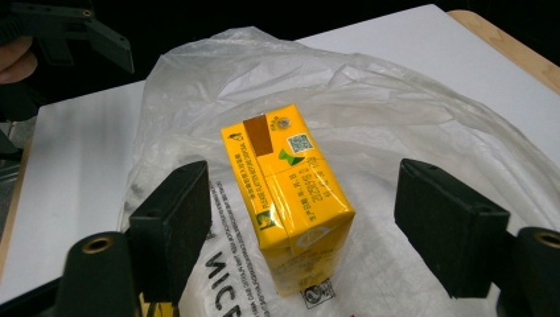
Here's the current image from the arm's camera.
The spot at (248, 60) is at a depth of 18.2 centimetres.
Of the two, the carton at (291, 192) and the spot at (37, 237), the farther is the spot at (37, 237).
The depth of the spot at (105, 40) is 20.9 centimetres.
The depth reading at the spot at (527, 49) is 34.6 centimetres.
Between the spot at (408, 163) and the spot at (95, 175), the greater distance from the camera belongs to the spot at (95, 175).
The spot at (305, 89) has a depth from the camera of 17.6 centimetres.
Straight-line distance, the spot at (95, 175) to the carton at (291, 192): 22.8 centimetres.
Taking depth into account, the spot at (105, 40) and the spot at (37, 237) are 16.8 centimetres apart.
